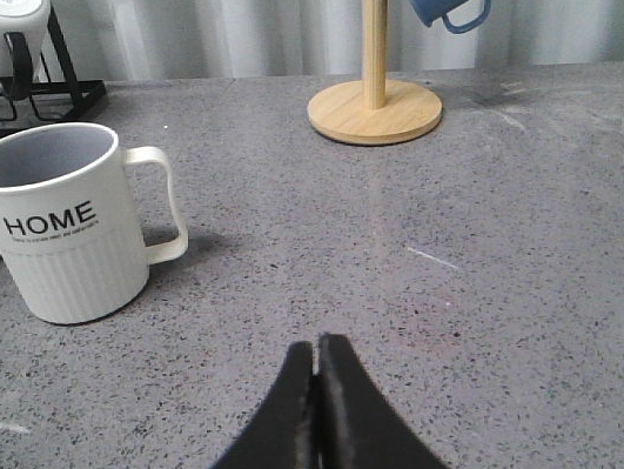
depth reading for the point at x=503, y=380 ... 290 mm
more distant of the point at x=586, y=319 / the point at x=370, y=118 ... The point at x=370, y=118
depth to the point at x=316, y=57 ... 714 mm
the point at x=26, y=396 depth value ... 304 mm
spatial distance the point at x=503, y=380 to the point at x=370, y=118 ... 304 mm
